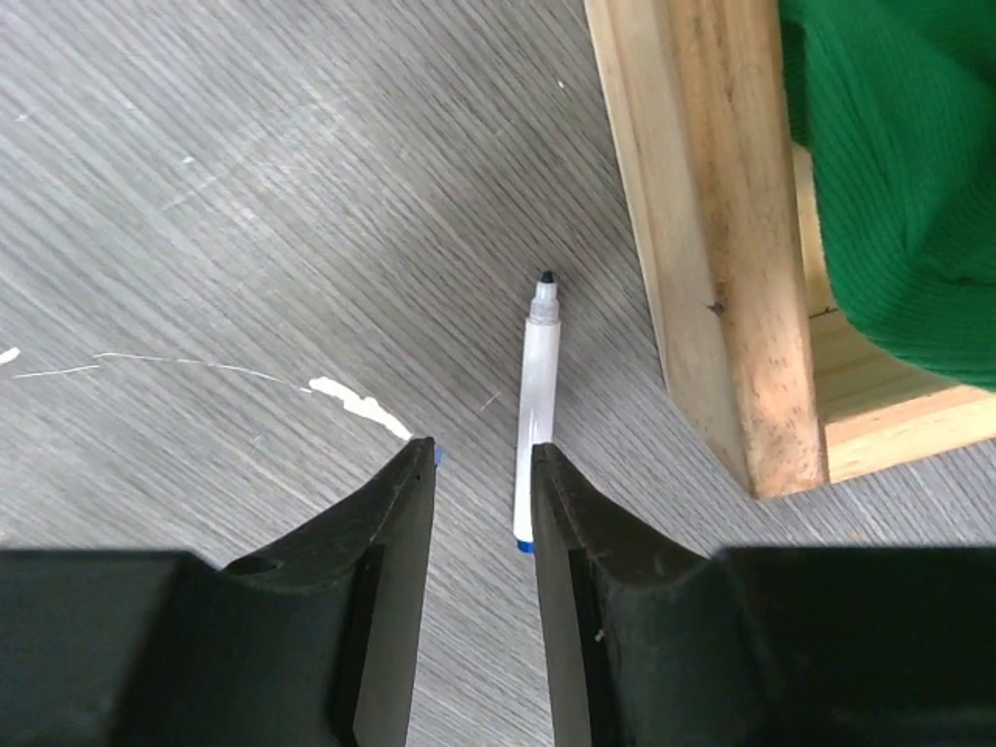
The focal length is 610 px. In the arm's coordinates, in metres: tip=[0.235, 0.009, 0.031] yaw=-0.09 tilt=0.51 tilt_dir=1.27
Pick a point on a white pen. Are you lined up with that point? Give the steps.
White pen: at (540, 349)
Where the gripper would land: (472, 411)
Gap right in the picture ~ 0.017 m
Gap up in the picture ~ 0.021 m
Picture right, in the arm's axes = (cos(yaw), sin(yaw)) = (cos(-0.09), sin(-0.09)) = (0.996, -0.090)
Picture up, in the arm's axes = (-sin(yaw), cos(yaw)) = (0.090, 0.996)
Move = gap right * picture right + gap up * picture up = 0.017 * (0.996, -0.090) + 0.021 * (0.090, 0.996) = (0.019, 0.019) m
Goal = tip + move = (0.235, 0.009) + (0.019, 0.019) = (0.254, 0.028) m
Distance to move = sqrt(0.019**2 + 0.019**2) = 0.027 m
Lined up (within 0.02 m)? 0.027 >= 0.02, so no
